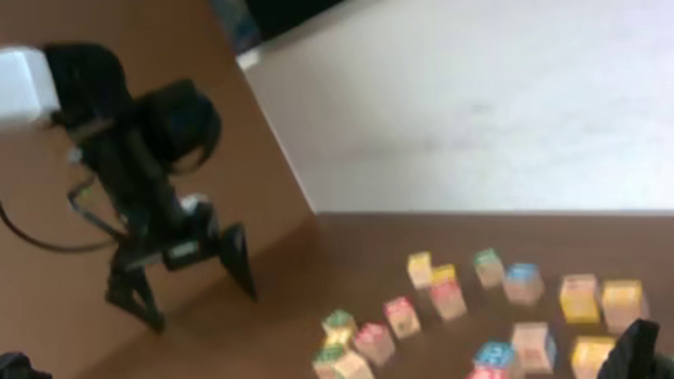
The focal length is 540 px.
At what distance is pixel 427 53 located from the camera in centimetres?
80.2

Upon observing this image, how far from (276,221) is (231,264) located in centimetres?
69.0

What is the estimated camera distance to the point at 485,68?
2.457 feet

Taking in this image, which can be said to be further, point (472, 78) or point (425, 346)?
point (472, 78)

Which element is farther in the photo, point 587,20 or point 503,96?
point 503,96

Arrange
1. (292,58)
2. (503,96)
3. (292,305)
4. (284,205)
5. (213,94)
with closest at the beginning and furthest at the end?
1. (503,96)
2. (292,305)
3. (292,58)
4. (213,94)
5. (284,205)

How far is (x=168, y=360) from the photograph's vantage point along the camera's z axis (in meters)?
0.819

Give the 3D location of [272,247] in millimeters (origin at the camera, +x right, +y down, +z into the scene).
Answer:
(-136, 122, 1115)

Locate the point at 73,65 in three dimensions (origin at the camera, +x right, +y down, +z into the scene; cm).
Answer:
(-21.3, -10.1, 41.6)

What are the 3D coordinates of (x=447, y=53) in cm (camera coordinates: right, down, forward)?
(15.7, -19.5, 78.0)

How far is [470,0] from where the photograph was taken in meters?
0.714

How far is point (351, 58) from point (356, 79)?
0.124 feet

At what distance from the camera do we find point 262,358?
2.350 feet

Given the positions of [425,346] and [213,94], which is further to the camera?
[213,94]

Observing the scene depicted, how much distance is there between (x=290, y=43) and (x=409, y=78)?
0.276 metres

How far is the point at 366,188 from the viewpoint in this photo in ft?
3.472

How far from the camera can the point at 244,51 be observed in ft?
3.765

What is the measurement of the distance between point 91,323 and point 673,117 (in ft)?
3.045

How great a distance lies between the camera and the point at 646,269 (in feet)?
1.912

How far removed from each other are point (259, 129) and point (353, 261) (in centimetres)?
42.4

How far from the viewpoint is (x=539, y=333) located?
507 mm

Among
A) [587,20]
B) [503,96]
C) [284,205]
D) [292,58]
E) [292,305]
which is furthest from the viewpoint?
[284,205]

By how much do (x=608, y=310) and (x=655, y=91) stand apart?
264 millimetres
